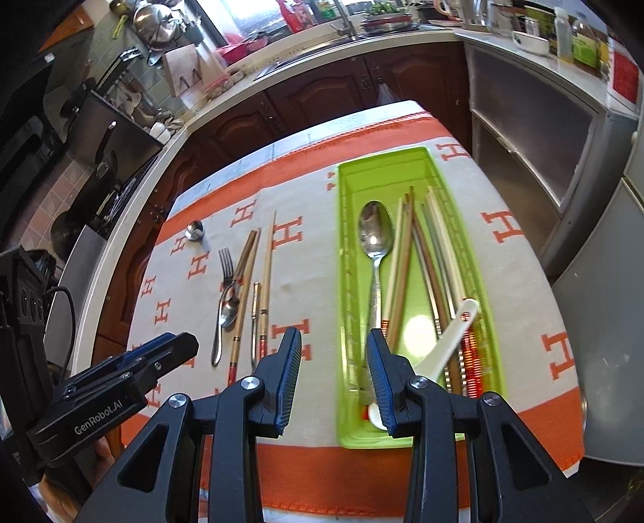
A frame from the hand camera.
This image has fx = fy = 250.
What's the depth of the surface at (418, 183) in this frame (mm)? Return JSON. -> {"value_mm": 288}
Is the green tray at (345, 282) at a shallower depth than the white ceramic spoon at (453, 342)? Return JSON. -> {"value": false}
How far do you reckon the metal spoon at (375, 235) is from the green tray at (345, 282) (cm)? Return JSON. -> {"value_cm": 6.3}
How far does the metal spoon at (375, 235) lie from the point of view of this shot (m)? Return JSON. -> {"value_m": 0.247}
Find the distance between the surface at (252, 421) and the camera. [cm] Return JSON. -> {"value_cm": 6.6}
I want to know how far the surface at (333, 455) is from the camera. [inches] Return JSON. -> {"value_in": 7.0}
